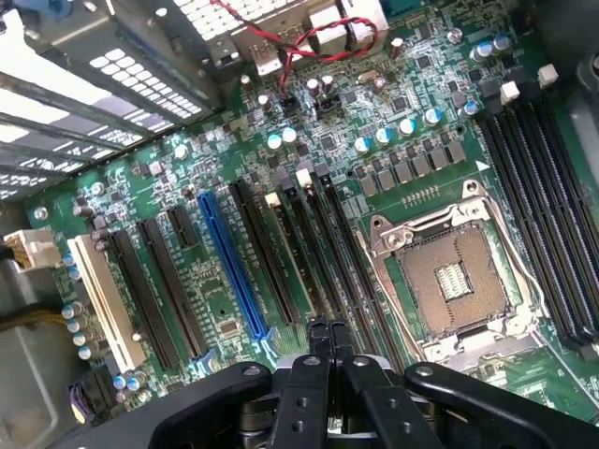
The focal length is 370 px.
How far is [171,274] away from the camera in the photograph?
0.731 ft

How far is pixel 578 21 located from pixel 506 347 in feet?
0.548

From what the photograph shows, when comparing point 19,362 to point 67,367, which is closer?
point 19,362

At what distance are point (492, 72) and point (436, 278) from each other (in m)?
0.120

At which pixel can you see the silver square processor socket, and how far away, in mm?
(455, 276), 212 mm

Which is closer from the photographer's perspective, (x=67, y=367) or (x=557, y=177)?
(x=557, y=177)

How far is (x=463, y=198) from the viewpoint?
0.207 meters

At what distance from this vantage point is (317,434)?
0.239 feet

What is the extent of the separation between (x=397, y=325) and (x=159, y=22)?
0.193m

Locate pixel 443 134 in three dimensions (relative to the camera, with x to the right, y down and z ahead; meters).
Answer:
(0.082, -0.054, 0.208)

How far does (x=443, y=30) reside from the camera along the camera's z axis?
20.6 centimetres

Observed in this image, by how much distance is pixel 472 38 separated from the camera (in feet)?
0.671

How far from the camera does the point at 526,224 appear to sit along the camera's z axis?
0.670ft

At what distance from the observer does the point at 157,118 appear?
0.197 metres

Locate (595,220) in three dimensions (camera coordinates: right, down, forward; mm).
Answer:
(165, -5, 203)

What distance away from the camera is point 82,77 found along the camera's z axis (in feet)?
0.434

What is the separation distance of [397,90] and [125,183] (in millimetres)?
172
